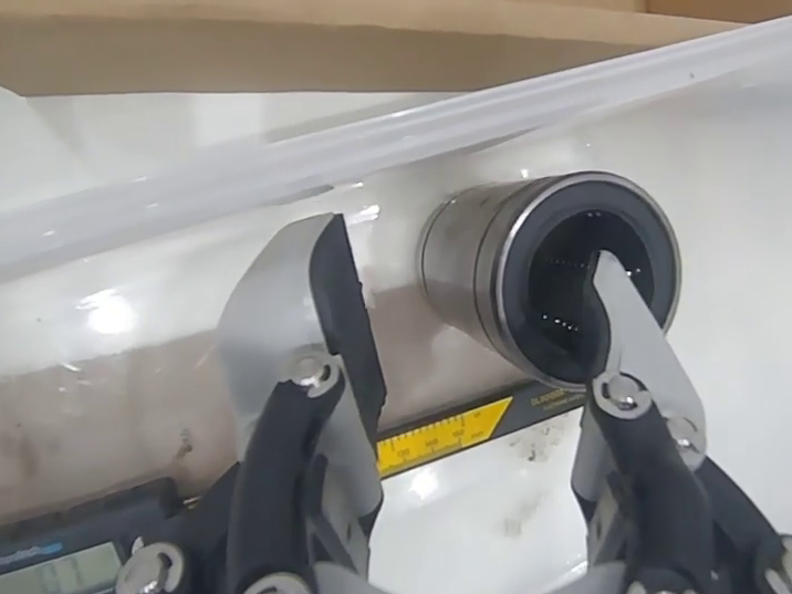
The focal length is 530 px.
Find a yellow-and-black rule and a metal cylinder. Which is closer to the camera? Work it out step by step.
Yellow-and-black rule: at (511, 409), depth ≈ 19.2 cm
Metal cylinder: at (507, 256), depth ≈ 11.7 cm
Compare the depths: 11.7 < 19.2
Closer to the camera: metal cylinder
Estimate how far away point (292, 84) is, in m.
0.151
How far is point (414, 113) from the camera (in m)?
0.083
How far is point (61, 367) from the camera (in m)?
0.148
